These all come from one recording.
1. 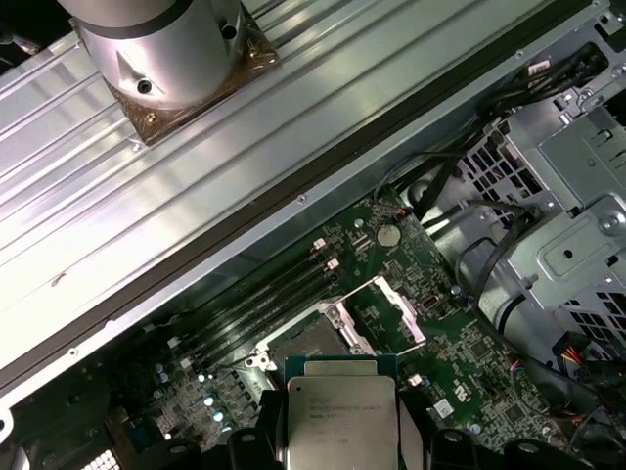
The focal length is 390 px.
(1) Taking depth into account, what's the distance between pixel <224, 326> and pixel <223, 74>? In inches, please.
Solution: Best guess: 9.1 in.
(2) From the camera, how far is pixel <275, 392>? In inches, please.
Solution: Approximately 5.7 in.
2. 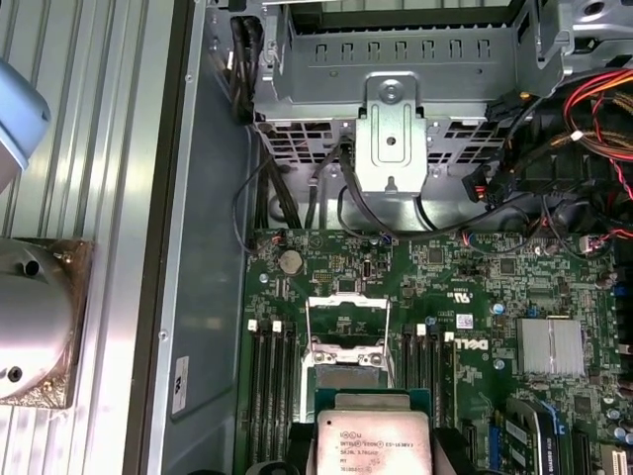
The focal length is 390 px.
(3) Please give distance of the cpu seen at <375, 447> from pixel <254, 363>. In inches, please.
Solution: Roughly 8.6 in in a straight line.
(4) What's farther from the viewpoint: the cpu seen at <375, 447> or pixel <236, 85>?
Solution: I'd go with pixel <236, 85>.
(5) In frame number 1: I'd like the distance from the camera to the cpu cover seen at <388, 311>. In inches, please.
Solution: Estimated at 13.1 in.
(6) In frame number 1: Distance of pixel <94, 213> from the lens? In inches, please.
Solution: 14.8 in.
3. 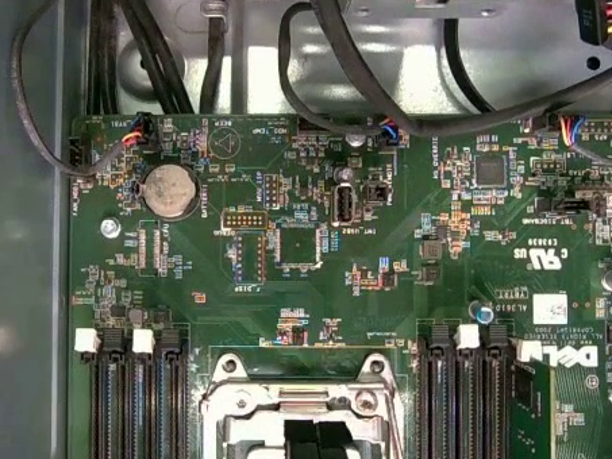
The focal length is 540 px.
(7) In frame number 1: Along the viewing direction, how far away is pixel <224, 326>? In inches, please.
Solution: The camera is 13.2 in from pixel <224, 326>.
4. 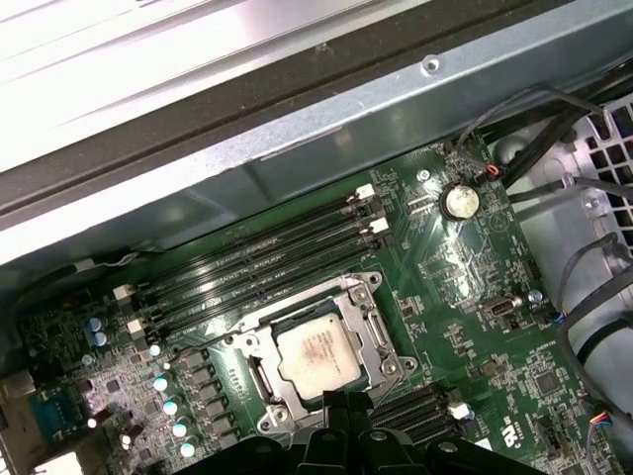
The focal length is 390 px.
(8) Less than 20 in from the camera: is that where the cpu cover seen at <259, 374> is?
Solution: Yes
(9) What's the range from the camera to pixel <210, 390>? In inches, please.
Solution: About 8.9 in from the camera.
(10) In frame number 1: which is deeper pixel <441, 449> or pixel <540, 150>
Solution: I think pixel <540, 150>.
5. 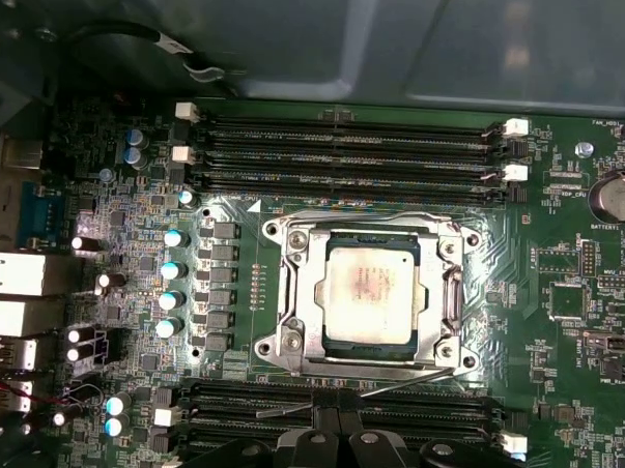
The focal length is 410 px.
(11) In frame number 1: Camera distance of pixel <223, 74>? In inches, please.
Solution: Roughly 14.3 in from the viewpoint.
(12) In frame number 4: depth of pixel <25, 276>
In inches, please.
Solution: Its depth is about 6.4 in.
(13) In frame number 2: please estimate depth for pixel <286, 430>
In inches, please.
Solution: Close to 12.5 in.
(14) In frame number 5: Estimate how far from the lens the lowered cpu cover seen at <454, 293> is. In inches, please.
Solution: Its depth is about 7.3 in.
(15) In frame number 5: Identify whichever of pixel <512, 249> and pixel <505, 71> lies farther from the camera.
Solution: I'd go with pixel <512, 249>.
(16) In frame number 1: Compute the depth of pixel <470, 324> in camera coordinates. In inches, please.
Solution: 13.0 in, roughly.
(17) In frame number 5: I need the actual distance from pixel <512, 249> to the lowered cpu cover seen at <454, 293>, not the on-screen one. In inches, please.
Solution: Roughly 1.5 in.
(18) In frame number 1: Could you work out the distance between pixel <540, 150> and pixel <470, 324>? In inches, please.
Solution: Close to 5.9 in.
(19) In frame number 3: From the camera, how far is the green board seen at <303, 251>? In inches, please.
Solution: Estimated at 8.1 in.
